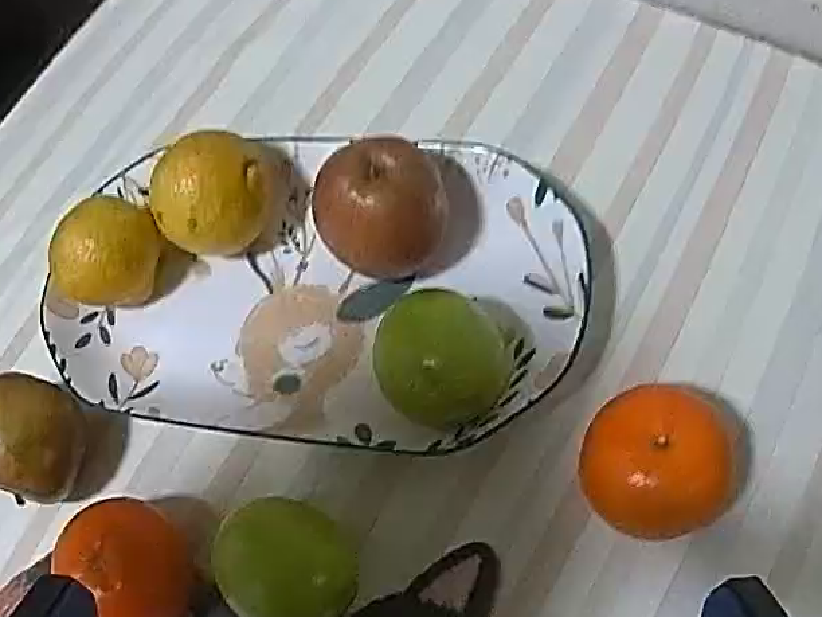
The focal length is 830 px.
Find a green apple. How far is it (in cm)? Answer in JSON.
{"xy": [285, 563], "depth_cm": 31.7}
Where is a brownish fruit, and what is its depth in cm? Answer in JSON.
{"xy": [375, 194], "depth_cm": 35.3}
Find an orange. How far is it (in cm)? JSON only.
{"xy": [658, 455], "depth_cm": 30.6}
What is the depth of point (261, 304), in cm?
41.2
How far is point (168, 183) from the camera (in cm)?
38.2
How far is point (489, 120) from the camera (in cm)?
44.0
